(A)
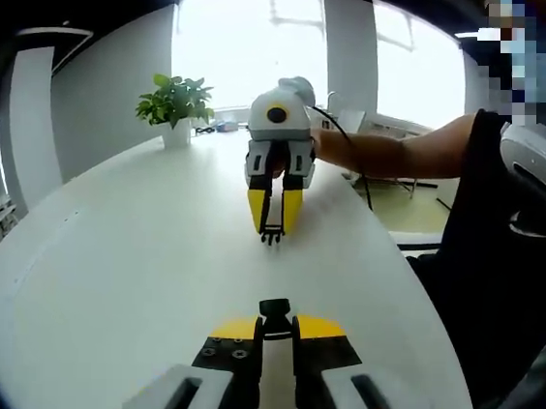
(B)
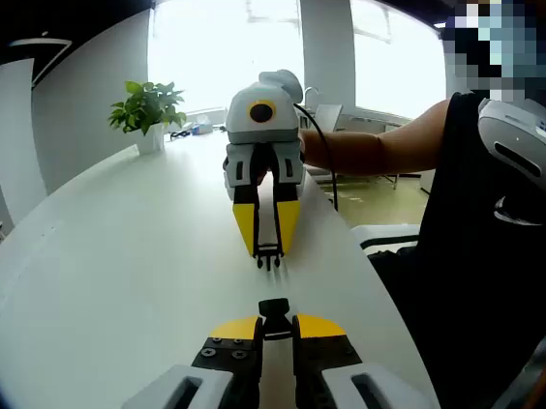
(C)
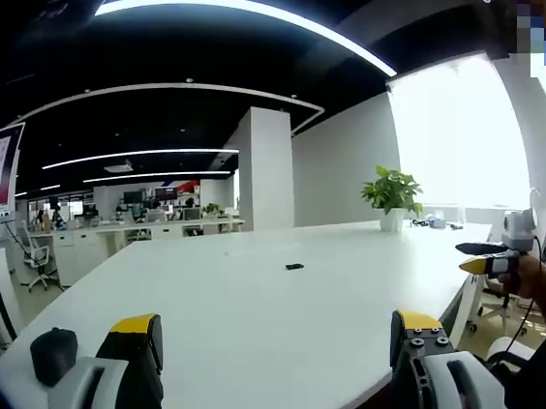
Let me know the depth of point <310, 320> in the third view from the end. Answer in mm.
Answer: About 94 mm.
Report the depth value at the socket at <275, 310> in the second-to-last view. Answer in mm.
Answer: About 115 mm from the camera.
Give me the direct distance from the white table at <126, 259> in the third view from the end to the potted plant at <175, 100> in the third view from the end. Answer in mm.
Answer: Just about 763 mm.
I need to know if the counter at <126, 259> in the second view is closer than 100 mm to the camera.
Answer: no
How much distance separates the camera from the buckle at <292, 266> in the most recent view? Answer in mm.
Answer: Around 473 mm.
